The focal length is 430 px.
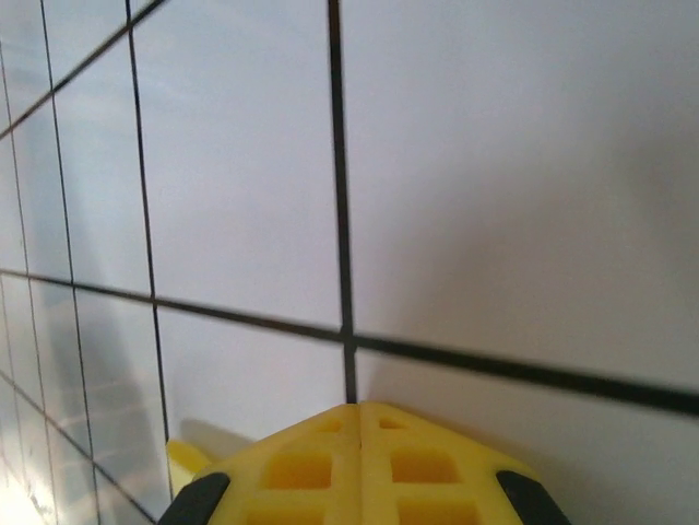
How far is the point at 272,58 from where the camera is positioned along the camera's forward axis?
0.342ft

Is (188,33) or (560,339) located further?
(188,33)

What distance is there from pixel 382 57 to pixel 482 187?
0.03 meters

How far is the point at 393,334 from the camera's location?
0.09 metres

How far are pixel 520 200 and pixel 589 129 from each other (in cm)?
1.4

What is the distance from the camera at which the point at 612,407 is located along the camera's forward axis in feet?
0.21

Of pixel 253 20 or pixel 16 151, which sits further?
pixel 16 151

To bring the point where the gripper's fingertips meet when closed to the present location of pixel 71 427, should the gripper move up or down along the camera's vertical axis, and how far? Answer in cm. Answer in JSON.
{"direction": "down", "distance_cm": 6.4}

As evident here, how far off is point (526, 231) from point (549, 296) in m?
0.01

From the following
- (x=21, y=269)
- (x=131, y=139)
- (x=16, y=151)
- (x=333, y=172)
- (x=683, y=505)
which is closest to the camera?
(x=683, y=505)

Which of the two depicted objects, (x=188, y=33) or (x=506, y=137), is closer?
(x=506, y=137)

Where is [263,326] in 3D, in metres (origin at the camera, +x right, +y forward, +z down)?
(-0.023, 0.118, 0.016)

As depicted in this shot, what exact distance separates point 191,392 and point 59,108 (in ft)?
0.55

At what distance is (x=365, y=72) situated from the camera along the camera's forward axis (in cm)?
8.6

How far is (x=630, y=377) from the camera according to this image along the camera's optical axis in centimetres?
6.1

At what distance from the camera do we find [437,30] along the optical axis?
0.07 meters

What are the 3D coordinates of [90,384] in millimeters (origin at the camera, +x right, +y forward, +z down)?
(-138, 228, 63)

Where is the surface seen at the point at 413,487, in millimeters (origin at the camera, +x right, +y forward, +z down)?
(9, 60, 31)

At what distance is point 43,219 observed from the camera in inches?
10.12

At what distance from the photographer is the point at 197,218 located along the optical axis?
13.6 centimetres

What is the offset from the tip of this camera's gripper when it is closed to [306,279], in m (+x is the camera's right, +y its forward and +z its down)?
(-0.012, 0.011, -0.031)

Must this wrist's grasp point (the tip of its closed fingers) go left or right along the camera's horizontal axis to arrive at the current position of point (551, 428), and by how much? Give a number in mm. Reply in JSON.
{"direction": "right", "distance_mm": 30}

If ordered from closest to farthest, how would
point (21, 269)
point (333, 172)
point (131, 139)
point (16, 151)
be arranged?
1. point (333, 172)
2. point (131, 139)
3. point (16, 151)
4. point (21, 269)

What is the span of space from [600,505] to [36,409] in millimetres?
383

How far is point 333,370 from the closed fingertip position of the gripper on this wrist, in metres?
0.01

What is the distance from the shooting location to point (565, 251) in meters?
0.07

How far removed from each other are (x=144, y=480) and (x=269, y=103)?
0.17 metres
